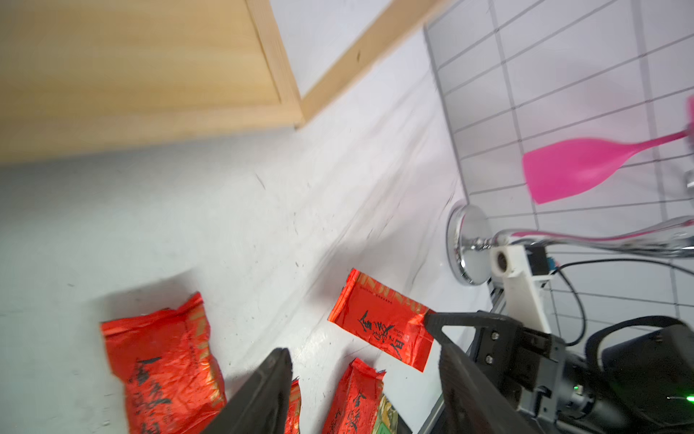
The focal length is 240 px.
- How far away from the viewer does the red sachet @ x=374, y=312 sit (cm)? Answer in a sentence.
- The red sachet @ x=374, y=312 lies at roughly 23.0 cm from the camera.
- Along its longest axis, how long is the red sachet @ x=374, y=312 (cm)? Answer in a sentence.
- The estimate for the length of the red sachet @ x=374, y=312 is 9.6 cm.
